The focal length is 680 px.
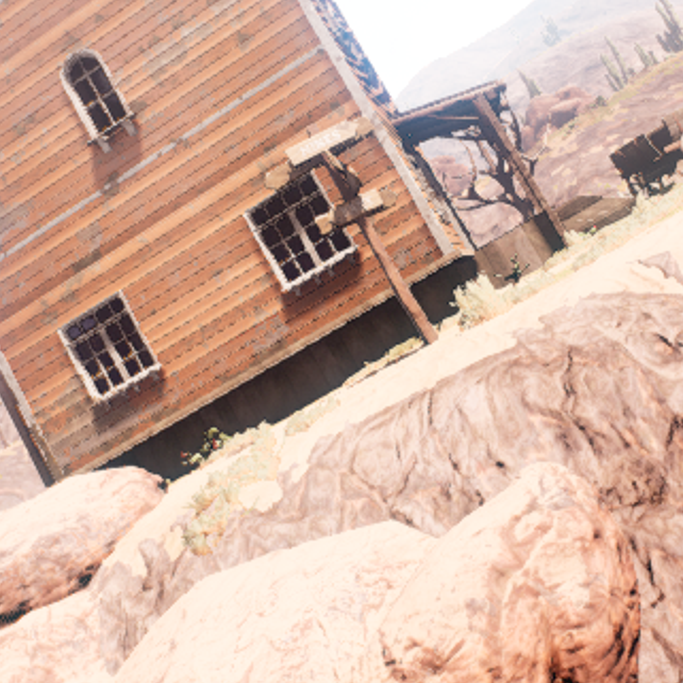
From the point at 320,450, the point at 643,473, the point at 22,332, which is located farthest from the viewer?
the point at 22,332

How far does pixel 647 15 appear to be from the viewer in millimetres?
59647

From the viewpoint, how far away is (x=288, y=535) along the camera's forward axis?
230 inches

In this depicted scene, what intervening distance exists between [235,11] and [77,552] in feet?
27.8

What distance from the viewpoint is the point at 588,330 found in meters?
5.19

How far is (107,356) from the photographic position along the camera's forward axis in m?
15.3

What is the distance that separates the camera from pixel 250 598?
5.12 meters

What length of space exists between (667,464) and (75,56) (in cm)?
1166

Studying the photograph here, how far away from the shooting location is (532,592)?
12.8 ft

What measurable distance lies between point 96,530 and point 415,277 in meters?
5.64

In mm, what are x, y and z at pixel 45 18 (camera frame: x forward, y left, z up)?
(11898, 5224, 5782)

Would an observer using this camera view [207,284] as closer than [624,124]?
Yes

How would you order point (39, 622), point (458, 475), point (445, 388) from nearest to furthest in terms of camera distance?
point (458, 475) → point (445, 388) → point (39, 622)

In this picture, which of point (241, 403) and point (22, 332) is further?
point (22, 332)

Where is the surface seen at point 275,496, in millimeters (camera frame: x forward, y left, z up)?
(6171, 542, -1293)

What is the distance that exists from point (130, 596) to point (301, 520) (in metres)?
2.02

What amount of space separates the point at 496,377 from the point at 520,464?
776 mm

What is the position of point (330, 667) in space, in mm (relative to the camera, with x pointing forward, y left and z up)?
(4333, 40, -1884)

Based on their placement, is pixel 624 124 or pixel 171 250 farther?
pixel 624 124

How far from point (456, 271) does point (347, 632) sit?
7.12m

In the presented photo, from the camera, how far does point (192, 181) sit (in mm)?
11582

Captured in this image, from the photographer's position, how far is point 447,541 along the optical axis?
4273mm

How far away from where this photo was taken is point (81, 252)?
483 inches
